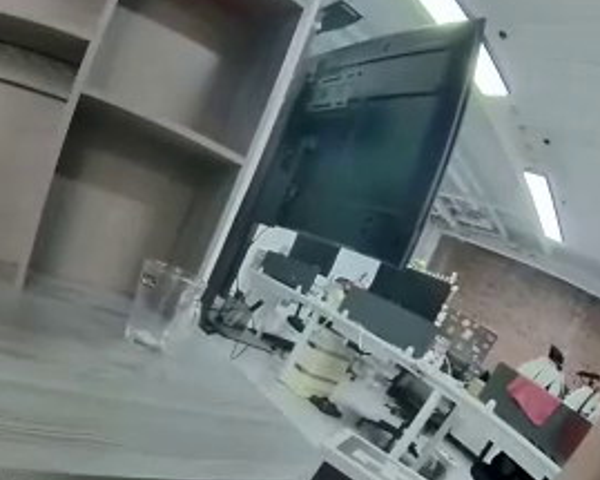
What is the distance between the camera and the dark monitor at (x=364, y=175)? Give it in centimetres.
The depth is 102.5 centimetres.

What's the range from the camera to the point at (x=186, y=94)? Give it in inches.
22.9 inches, roughly.

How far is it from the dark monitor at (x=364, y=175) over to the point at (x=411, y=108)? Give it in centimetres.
It's about 21.9 centimetres.

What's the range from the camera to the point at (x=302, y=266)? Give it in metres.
I'd estimate 3.311 metres.

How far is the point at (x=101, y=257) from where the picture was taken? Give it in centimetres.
Roughly 52.4 centimetres from the viewpoint.

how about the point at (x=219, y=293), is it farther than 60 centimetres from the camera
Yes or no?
yes

